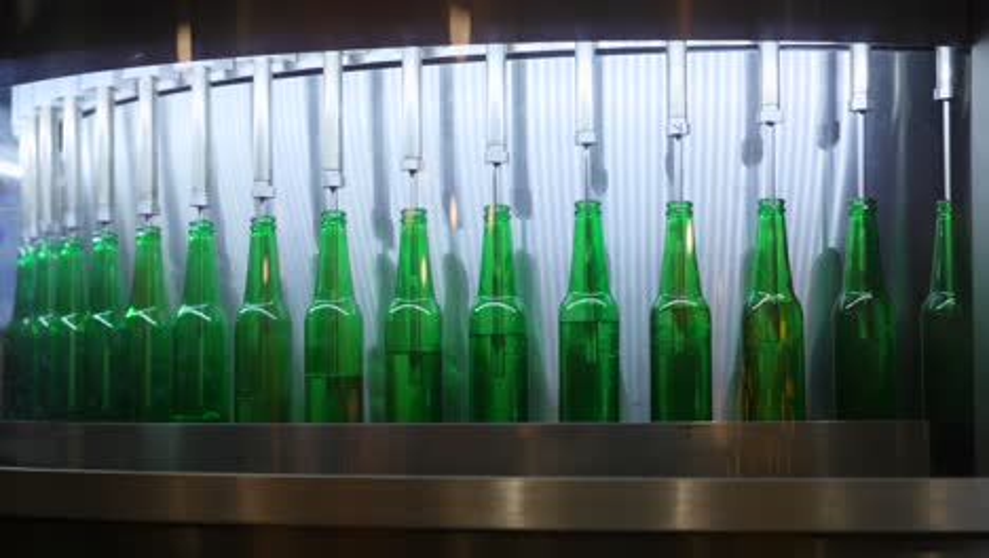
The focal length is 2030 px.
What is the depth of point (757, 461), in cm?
185.4
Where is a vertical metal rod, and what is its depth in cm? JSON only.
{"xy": [332, 127], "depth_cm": 212.9}
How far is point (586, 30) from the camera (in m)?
2.018
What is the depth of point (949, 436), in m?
1.992
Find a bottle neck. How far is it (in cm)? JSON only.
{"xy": [588, 250], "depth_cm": 213.9}
